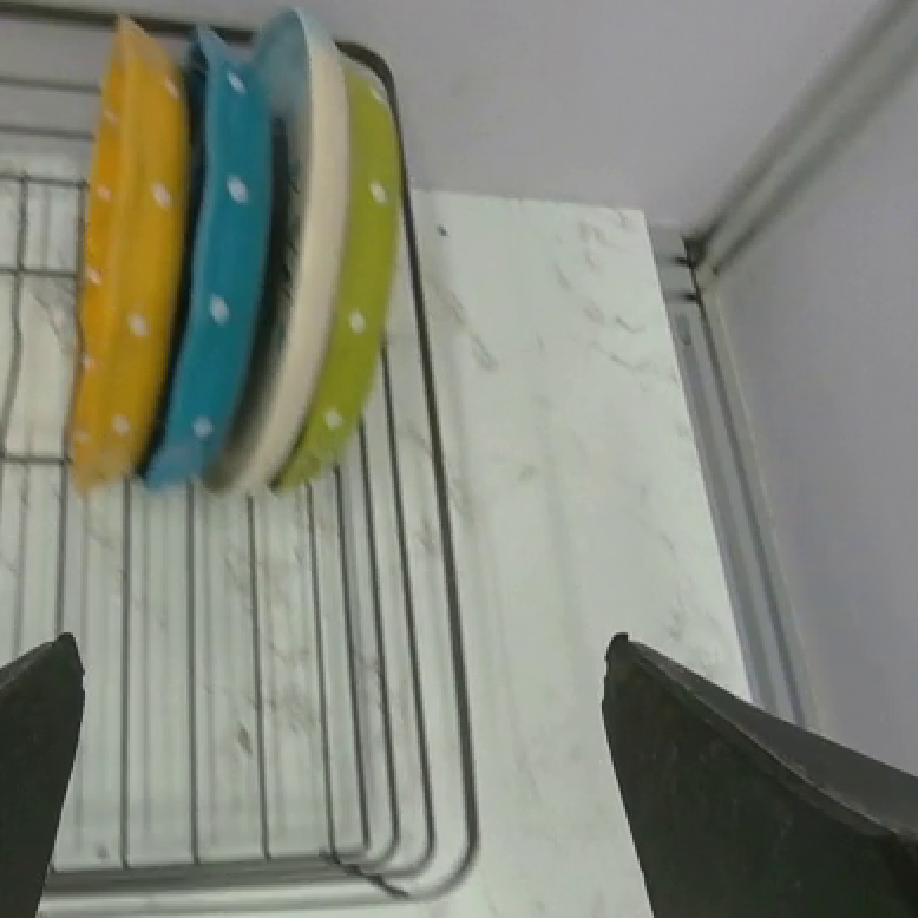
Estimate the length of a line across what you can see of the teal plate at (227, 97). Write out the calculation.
True size ~ 15.9 cm
Edges: (193, 474), (236, 59)
Size in pixels = sqrt((236 - 193)**2 + (474 - 59)**2) = 417 px
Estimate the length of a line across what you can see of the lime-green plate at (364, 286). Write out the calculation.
True size ~ 14.9 cm
Edges: (320, 469), (382, 90)
Size in pixels = sqrt((382 - 320)**2 + (469 - 90)**2) = 384 px
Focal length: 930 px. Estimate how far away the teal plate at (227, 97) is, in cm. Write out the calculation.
Depth = focal length * true size / size in pixels = 930 * 15.9 / 417 = 35.5 cm
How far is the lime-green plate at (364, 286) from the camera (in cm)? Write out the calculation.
Depth = focal length * true size / size in pixels = 930 * 14.9 / 384 = 36.1 cm
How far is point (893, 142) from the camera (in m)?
0.499
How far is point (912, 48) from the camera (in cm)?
47.7
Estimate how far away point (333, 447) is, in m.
0.379
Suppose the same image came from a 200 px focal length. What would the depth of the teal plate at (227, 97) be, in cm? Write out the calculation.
Depth = focal length * true size / size in pixels = 200 * 15.9 / 417 = 7.6 cm
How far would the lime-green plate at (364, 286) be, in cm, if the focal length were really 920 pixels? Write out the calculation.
Depth = focal length * true size / size in pixels = 920 * 14.9 / 384 = 35.7 cm
